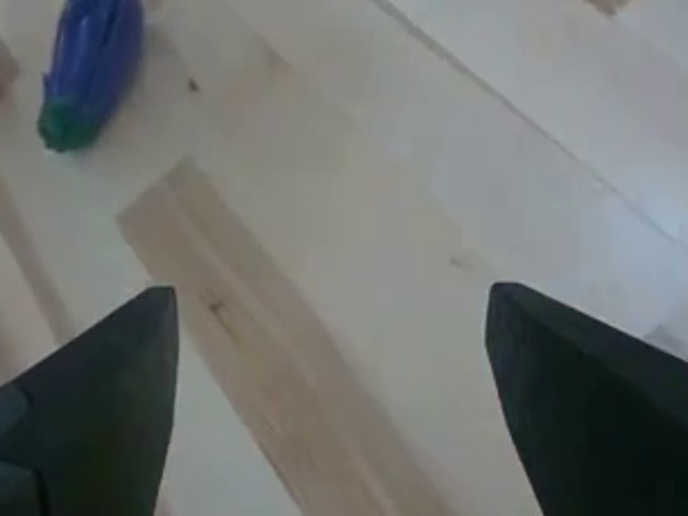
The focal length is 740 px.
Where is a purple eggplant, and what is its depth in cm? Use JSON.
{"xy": [98, 30], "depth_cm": 29.8}
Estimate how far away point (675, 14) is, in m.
0.240
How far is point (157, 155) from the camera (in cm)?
29.5
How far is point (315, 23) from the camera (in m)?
0.293
